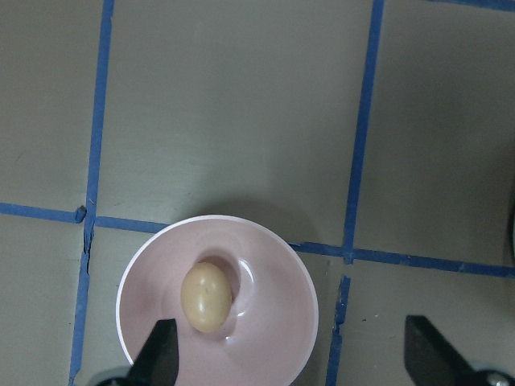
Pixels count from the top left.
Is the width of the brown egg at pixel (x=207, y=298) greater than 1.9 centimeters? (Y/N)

Y

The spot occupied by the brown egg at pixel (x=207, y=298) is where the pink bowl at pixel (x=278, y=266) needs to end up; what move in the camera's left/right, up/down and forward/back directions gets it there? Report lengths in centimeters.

left 5.7 centimeters; down 2.3 centimeters; back 1.3 centimeters

